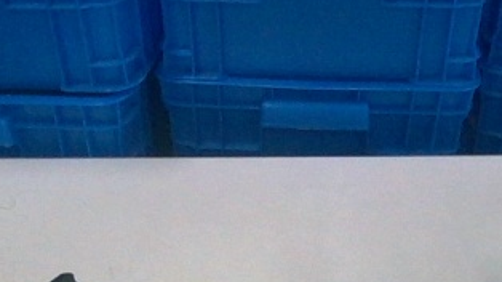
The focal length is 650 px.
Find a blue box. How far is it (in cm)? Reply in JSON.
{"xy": [219, 116], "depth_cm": 64.2}
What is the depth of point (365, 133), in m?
0.645
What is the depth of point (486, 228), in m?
0.514
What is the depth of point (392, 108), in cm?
63.1
